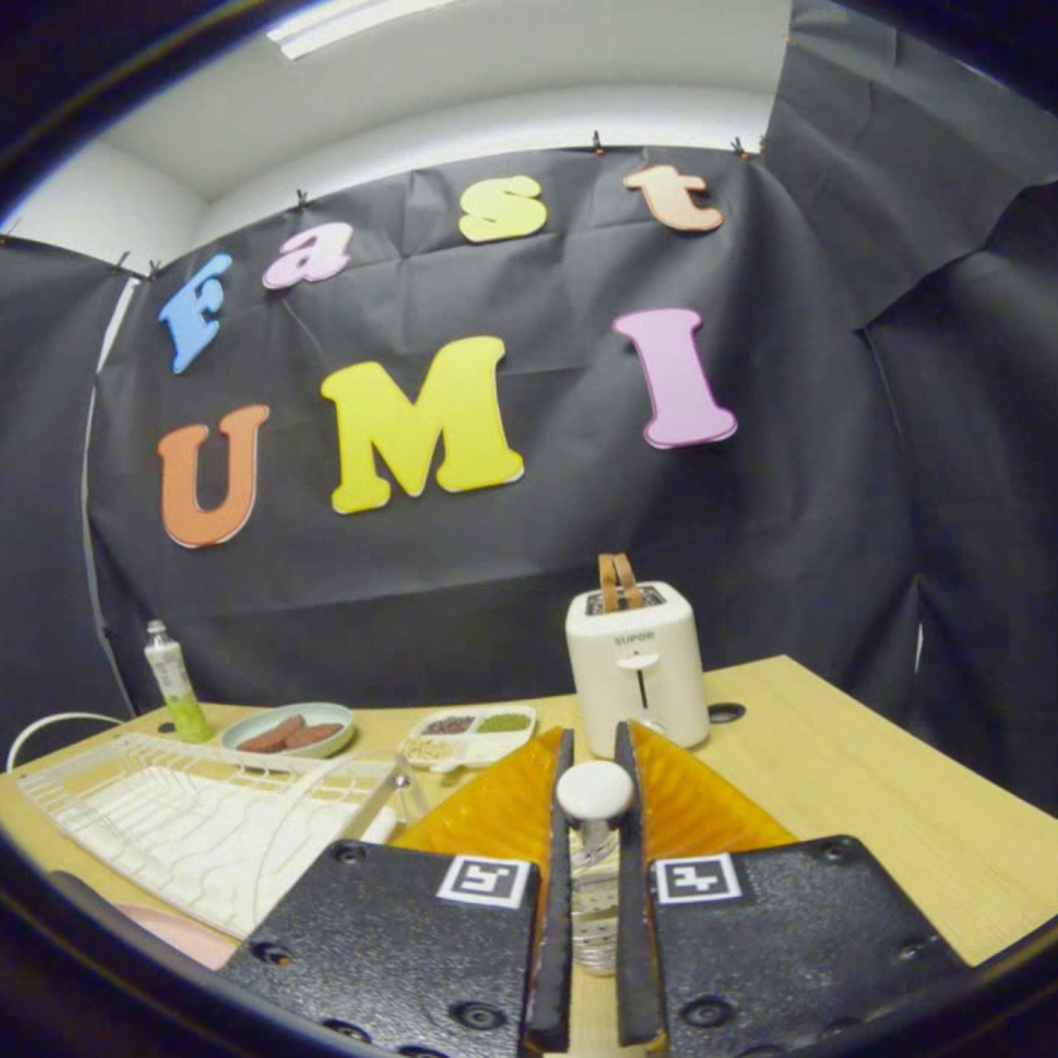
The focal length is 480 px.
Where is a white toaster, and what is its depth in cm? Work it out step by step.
Location: (633, 644)
Edges: (574, 679), (700, 658)
Size in the image = √((700 − 574)² + (679 − 658)²) = 128 px
Physical size ≈ 11.1 cm
Distance = focal length × physical size / size in the image = 480 × 11.1 / 128 = 41.6 cm
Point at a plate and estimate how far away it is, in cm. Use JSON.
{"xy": [318, 711], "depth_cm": 59.4}
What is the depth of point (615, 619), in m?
0.41
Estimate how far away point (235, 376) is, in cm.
72.5
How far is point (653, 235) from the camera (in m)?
0.76
